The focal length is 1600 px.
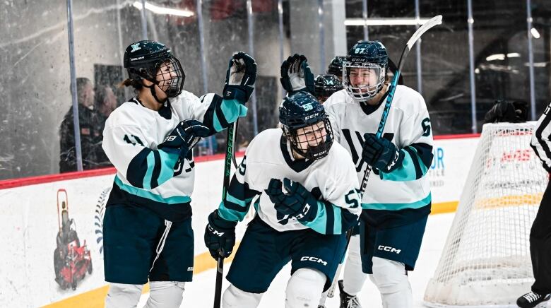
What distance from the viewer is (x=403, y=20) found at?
1769 centimetres

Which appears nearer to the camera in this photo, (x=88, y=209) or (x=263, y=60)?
(x=88, y=209)

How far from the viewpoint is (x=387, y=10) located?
17469 millimetres

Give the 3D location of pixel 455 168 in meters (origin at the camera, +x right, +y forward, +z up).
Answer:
(1.66, 14.75, -0.13)

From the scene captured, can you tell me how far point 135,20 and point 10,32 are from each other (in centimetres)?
225

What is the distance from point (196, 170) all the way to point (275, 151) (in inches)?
206

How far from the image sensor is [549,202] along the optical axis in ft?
22.6

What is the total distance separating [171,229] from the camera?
527cm

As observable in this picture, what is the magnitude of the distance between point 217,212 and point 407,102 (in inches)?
35.1

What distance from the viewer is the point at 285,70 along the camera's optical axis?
21.4ft

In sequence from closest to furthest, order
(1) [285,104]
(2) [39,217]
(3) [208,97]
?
(1) [285,104] → (3) [208,97] → (2) [39,217]

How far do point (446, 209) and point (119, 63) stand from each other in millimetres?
5033

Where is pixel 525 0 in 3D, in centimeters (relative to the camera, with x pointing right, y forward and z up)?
(290, 1861, 178)

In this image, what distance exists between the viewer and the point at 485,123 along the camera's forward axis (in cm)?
809

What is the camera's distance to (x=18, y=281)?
6531 millimetres

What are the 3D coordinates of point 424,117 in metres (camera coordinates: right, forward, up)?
(0.52, 5.62, 0.13)

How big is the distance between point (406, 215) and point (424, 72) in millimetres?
12370

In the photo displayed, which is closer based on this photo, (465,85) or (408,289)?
(408,289)

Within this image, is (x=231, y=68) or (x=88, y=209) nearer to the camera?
(x=231, y=68)

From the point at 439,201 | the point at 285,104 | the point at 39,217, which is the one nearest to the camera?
the point at 285,104

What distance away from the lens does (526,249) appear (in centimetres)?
786

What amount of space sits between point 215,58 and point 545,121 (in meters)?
6.62

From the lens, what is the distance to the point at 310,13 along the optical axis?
53.6 ft
